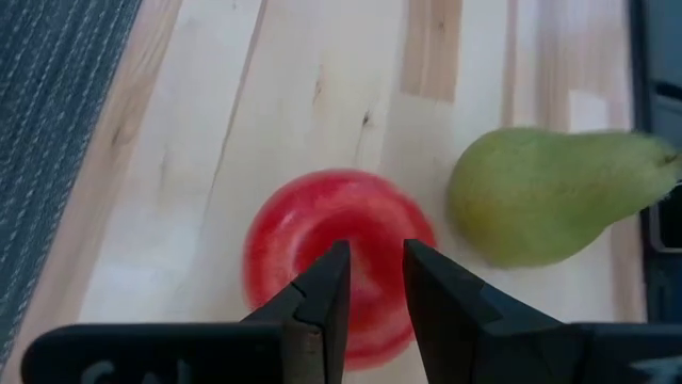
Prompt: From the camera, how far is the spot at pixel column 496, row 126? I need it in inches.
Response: 9.0 inches

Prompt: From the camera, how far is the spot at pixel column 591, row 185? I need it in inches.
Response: 5.5 inches

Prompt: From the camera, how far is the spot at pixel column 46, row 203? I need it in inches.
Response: 6.6 inches

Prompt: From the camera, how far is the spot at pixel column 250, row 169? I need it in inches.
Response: 7.5 inches

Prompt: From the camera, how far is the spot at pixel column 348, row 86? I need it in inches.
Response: 8.4 inches

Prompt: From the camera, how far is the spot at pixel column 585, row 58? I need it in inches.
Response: 10.2 inches

